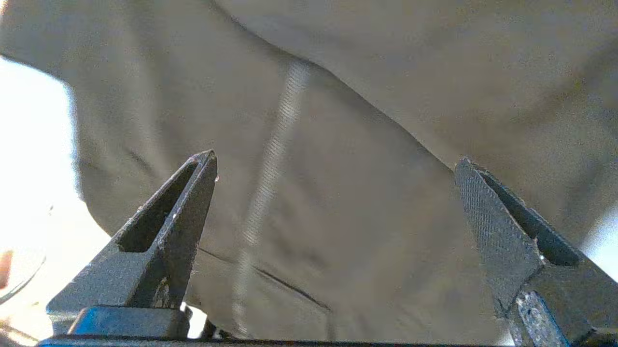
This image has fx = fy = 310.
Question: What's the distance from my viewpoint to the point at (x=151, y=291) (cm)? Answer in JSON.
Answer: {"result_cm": 7.2}

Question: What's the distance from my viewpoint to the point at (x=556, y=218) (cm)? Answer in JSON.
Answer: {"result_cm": 23.3}

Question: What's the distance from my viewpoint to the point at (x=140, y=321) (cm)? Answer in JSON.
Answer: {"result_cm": 5.8}

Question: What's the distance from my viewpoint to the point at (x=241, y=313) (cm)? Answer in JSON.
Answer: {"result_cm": 33.9}

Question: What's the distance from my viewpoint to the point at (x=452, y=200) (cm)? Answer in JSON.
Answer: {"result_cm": 25.3}

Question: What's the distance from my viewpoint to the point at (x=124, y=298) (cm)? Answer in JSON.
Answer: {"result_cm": 6.2}

